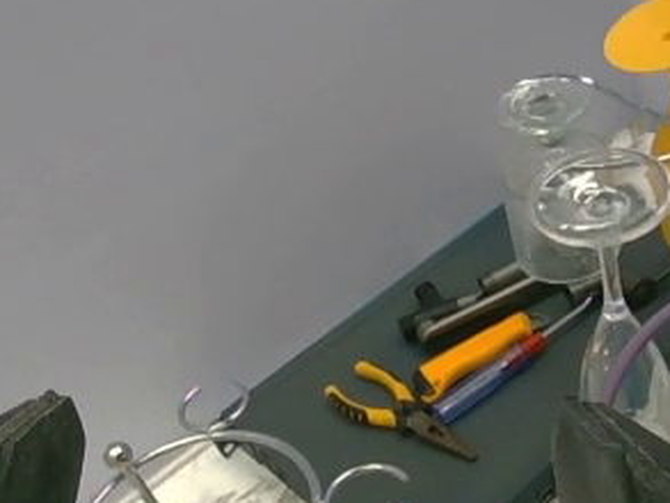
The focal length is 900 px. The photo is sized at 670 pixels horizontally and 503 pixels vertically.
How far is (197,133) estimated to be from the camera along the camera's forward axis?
2.591 feet

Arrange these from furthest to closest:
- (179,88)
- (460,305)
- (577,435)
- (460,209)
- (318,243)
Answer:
(460,209), (318,243), (460,305), (179,88), (577,435)

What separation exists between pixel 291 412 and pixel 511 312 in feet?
0.731

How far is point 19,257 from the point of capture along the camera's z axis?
2.390 ft

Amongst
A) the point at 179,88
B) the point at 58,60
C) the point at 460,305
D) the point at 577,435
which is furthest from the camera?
the point at 460,305

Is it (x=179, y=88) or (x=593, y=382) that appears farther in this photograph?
(x=179, y=88)

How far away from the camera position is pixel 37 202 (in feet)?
2.378

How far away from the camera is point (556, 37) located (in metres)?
1.013

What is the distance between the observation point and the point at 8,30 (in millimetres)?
676

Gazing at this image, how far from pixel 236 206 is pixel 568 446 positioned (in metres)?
0.703

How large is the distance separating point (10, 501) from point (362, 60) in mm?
782

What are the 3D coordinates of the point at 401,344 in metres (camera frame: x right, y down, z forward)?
(0.063, 0.088, 0.841)

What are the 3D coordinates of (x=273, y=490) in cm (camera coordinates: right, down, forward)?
(-5.5, 21.6, 79.9)

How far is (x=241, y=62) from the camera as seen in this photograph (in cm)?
79.4

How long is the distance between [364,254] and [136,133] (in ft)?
0.944

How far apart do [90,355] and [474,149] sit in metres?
0.465

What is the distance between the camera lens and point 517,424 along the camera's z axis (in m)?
0.721

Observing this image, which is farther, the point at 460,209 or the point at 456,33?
the point at 460,209

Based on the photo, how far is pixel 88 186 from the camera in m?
0.745

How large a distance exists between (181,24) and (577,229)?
1.448 feet

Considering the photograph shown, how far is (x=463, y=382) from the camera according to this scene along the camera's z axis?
76.3cm

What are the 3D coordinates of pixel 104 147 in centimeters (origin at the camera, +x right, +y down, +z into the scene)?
(-18.8, -8.4, 74.3)
